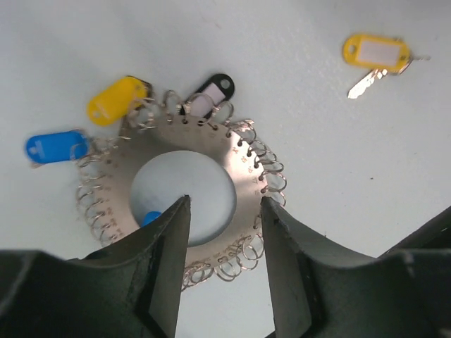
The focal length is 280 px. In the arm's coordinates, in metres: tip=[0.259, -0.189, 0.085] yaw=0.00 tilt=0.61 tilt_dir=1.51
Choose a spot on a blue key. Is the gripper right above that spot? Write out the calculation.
Blue key: at (66, 146)
Going straight down, the gripper lands at: (221, 167)
Offset right in the picture ~ -0.119 m
Offset up in the picture ~ 0.019 m
Picture right, in the arm's axes = (cos(yaw), sin(yaw)) = (cos(0.00), sin(0.00)) = (1.000, 0.000)
Picture up, in the arm's axes = (-sin(yaw), cos(yaw)) = (0.000, 1.000)
Move = offset right * picture right + offset up * picture up = -0.119 * (1.000, 0.000) + 0.019 * (0.000, 1.000) = (-0.119, 0.019) m
Target = tip + move = (0.259, -0.189) + (-0.119, 0.019) = (0.140, -0.170) m
Distance to move = sqrt((-0.119)**2 + 0.019**2) = 0.121 m
Lined up (within 0.02 m)? 0.121 >= 0.02, so no
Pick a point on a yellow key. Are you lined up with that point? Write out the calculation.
Yellow key: at (107, 107)
Going straight down, the gripper lands at: (221, 167)
Offset right in the picture ~ -0.085 m
Offset up in the picture ~ 0.048 m
Picture right, in the arm's axes = (cos(yaw), sin(yaw)) = (cos(0.00), sin(0.00)) = (1.000, 0.000)
Picture up, in the arm's axes = (-sin(yaw), cos(yaw)) = (0.000, 1.000)
Move = offset right * picture right + offset up * picture up = -0.085 * (1.000, 0.000) + 0.048 * (0.000, 1.000) = (-0.085, 0.048) m
Target = tip + move = (0.259, -0.189) + (-0.085, 0.048) = (0.174, -0.141) m
Distance to move = sqrt((-0.085)**2 + 0.048**2) = 0.098 m
Lined up (within 0.02 m)? 0.098 >= 0.02, so no
